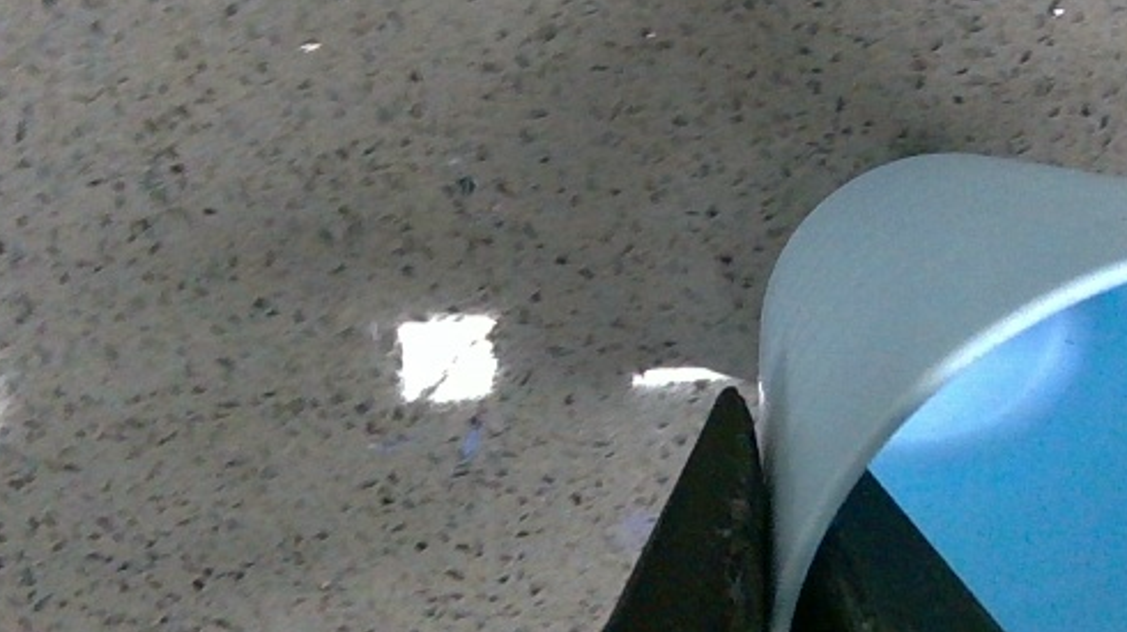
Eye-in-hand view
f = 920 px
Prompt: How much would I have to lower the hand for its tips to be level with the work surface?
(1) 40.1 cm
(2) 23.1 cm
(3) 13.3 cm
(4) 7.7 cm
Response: (4)

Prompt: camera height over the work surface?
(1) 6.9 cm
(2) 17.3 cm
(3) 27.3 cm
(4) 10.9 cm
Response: (2)

